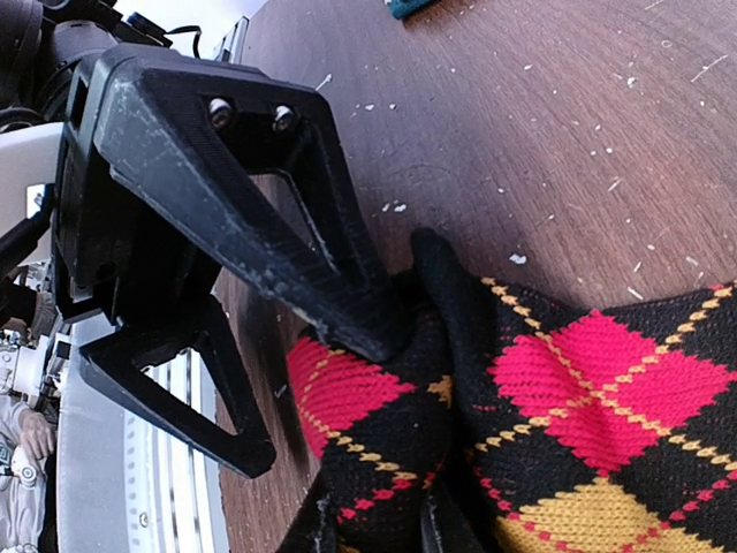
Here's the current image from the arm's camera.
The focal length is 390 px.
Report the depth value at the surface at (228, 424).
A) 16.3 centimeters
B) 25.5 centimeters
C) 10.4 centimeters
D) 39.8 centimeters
A

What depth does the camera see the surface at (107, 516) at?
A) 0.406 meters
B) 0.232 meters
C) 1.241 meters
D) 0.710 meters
B

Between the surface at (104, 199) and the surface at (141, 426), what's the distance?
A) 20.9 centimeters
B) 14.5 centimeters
A

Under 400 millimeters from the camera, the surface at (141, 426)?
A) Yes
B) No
A

